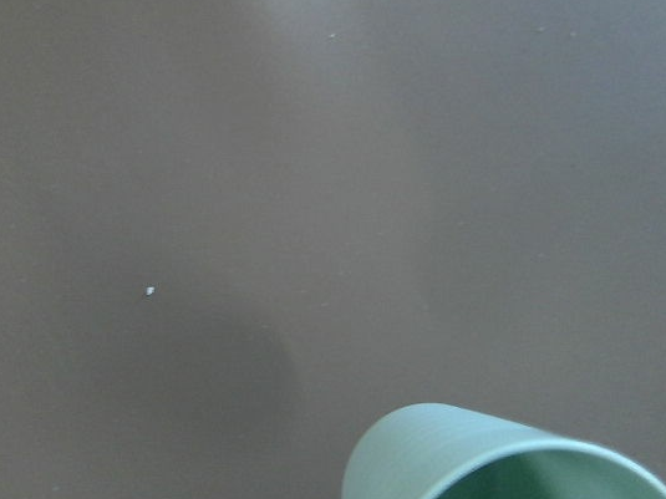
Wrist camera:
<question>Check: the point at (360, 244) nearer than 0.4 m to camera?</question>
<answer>yes</answer>
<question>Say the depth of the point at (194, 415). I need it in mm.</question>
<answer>It's roughly 244 mm from the lens.</answer>
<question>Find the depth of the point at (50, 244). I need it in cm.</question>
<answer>24.2 cm.</answer>
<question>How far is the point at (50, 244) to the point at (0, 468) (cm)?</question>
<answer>Somewhere around 9.3 cm.</answer>
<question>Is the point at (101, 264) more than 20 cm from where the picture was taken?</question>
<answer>yes</answer>
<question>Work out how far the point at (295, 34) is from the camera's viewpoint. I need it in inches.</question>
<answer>Looks like 10.3 in.</answer>
